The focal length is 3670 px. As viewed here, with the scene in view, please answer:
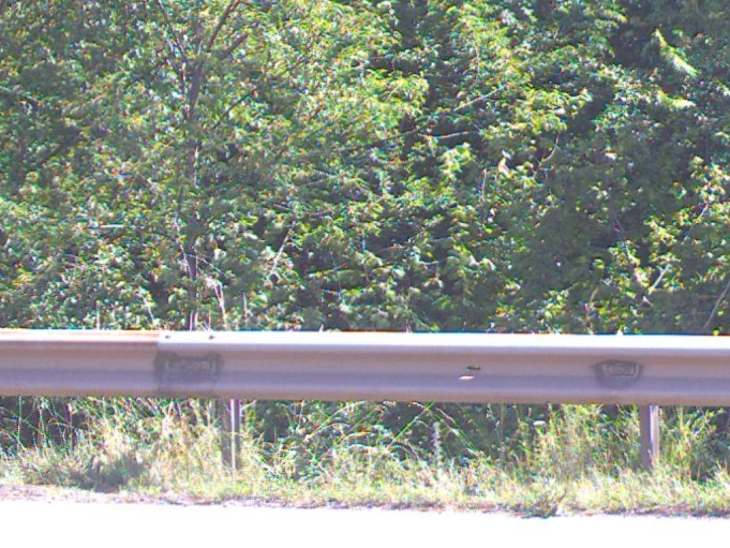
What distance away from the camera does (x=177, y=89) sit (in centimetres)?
2695

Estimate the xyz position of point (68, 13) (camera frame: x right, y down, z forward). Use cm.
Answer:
(-206, -180, 2565)

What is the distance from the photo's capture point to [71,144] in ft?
85.1

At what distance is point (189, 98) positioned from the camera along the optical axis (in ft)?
86.8

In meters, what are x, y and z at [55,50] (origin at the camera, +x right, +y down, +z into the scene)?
(-2.15, -1.54, 25.74)

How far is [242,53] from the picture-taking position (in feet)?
82.1

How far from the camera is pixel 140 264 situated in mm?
28040

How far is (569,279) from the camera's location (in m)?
24.9

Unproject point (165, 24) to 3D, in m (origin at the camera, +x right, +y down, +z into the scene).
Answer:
(-1.35, -1.67, 24.92)

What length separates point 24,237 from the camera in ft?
78.9

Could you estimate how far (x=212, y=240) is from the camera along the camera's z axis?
23.8 m

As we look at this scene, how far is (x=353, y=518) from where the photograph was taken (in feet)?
51.3
